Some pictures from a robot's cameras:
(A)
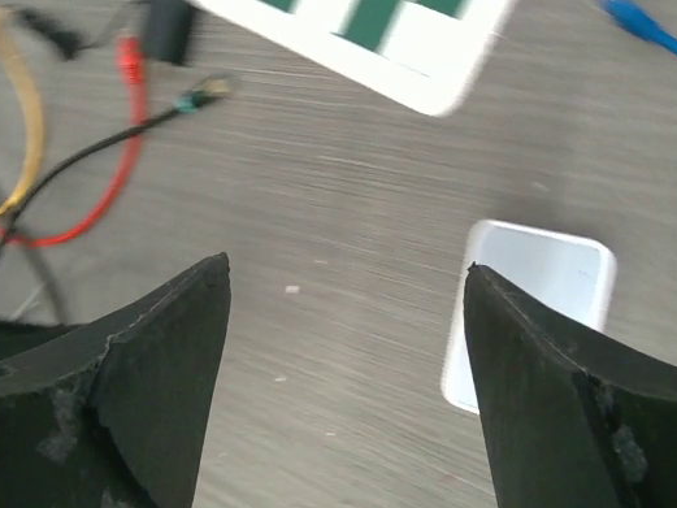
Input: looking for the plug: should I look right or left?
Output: left
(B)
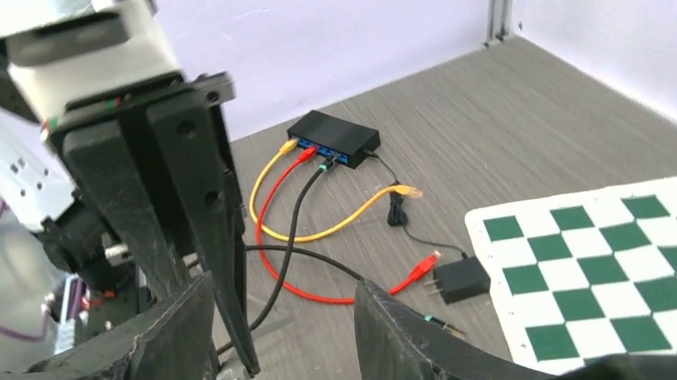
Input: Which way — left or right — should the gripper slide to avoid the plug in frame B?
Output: left
